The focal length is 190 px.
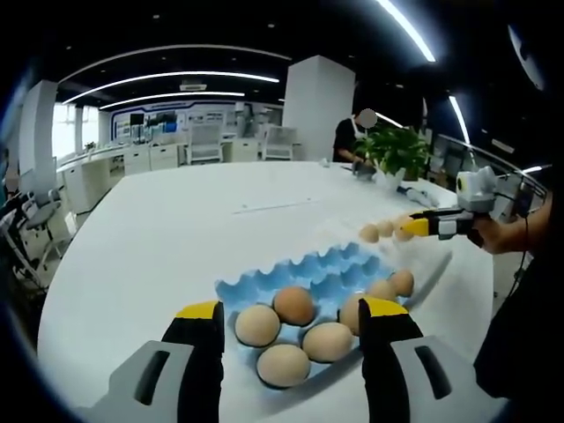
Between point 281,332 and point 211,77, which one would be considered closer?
point 281,332

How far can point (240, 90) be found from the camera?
5361 millimetres

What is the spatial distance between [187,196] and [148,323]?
434 millimetres

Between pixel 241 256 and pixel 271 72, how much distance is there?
18.681ft

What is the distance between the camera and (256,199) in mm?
534

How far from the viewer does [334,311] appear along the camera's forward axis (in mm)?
172

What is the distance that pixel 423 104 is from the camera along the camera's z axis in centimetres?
140.6

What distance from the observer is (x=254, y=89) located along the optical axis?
17.946 ft

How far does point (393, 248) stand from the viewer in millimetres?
309

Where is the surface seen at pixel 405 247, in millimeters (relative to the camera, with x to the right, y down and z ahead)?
(231, 64, 313)

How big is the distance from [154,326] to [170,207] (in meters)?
0.357

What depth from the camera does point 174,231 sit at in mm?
335

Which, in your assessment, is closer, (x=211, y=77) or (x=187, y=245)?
(x=187, y=245)

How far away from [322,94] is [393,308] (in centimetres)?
357.0

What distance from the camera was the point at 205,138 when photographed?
2147 mm

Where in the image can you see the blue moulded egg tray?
(326, 269)

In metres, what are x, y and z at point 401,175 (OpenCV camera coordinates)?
(0.551, -0.190, 0.783)

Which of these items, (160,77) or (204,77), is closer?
(160,77)
